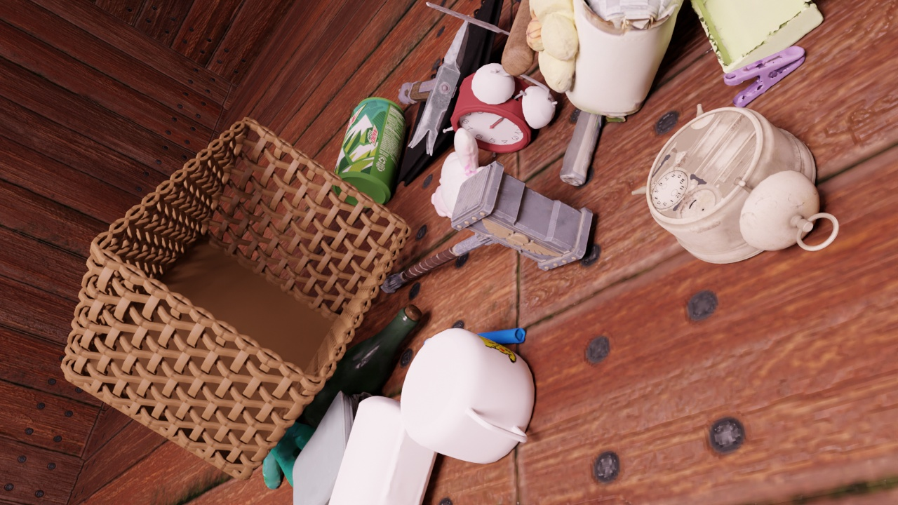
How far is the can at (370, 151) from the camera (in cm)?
91.2
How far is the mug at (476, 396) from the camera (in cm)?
49.1
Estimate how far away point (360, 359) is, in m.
0.65
